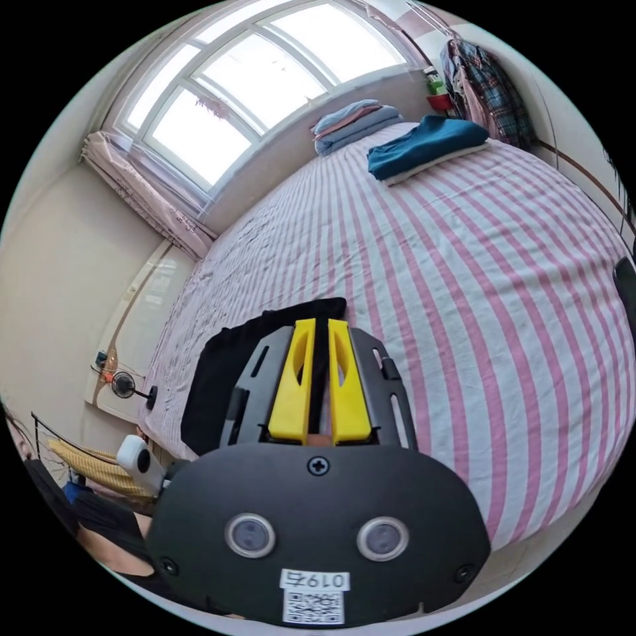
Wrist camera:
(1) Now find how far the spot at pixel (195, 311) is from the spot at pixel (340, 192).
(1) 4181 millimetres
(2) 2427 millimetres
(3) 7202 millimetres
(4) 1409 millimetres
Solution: (4)
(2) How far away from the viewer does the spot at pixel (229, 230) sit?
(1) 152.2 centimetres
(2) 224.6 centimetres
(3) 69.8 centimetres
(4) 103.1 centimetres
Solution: (2)
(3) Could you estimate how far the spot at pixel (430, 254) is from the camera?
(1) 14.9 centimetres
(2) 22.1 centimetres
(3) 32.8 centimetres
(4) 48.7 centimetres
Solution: (3)
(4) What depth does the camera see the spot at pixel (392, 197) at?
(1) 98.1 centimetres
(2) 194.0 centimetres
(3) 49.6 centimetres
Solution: (3)
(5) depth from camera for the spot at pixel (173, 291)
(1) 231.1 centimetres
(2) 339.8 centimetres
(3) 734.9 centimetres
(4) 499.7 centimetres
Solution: (1)
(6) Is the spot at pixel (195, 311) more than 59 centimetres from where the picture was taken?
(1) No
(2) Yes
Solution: (2)
